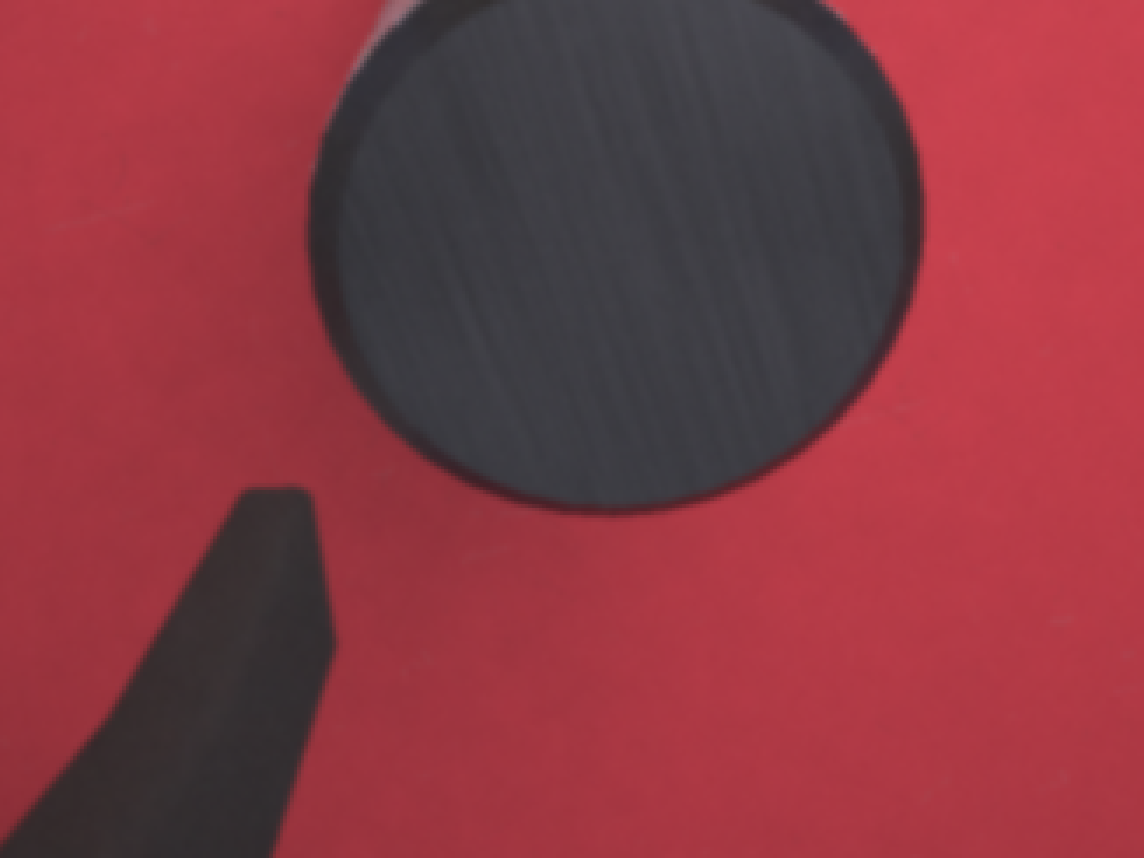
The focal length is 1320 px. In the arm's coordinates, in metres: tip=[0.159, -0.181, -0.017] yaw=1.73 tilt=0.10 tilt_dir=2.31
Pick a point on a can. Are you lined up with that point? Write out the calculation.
Can: pixel (610, 204)
Spot straight below the gripper: (697, 335)
Offset right in the image ≈ -0.009 m
Offset up in the image ≈ 0.018 m
Image right, in the arm's axes = (cos(yaw), sin(yaw)) = (cos(1.73), sin(1.73)) = (-0.159, 0.987)
Image up, in the arm's axes = (-sin(yaw), cos(yaw)) = (-0.987, -0.159)
Move = offset right · image right + offset up · image up = -0.009 · (-0.159, 0.987) + 0.018 · (-0.987, -0.159) = (-0.016, -0.012) m
Goal = tip + move = (0.159, -0.181) + (-0.016, -0.012) = (0.143, -0.193) m
Length of the move = √((-0.016)² + (-0.012)²) = 0.02000 m
Lined up (within 0.02 m)? 0.02000 ≥ 0.02, so no
